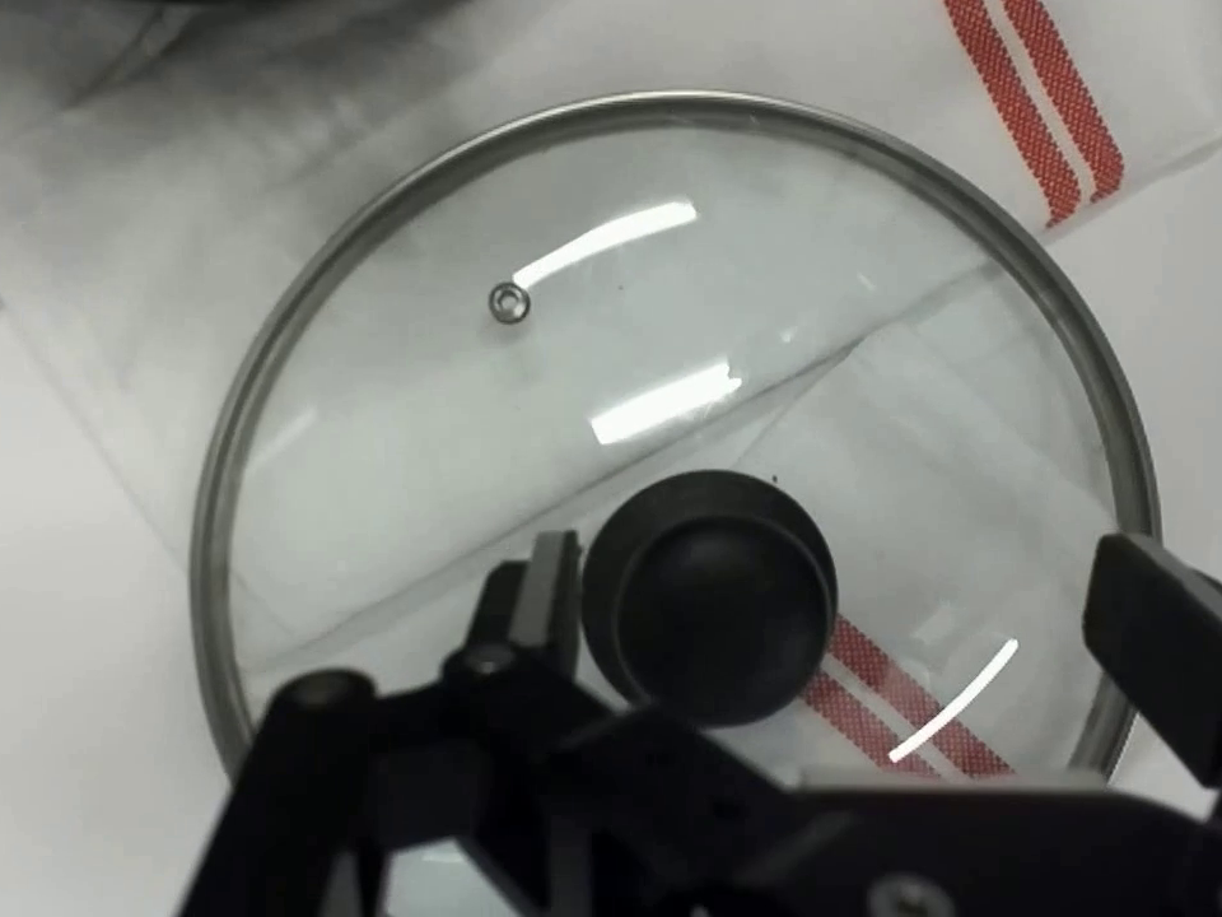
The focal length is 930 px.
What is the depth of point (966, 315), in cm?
25.9
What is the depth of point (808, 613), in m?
0.195
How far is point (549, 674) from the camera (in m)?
0.114
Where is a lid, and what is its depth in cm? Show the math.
Position in the image: (684, 284)
Edges: (220, 422), (1144, 446)
Size in pixels = √((1144 − 220)² + (446 − 422)²) = 924 px
Actual size ≈ 24.5 cm
Depth = focal length × actual size ÷ size in pixels = 930 × 24.5 ÷ 924 = 24.7 cm
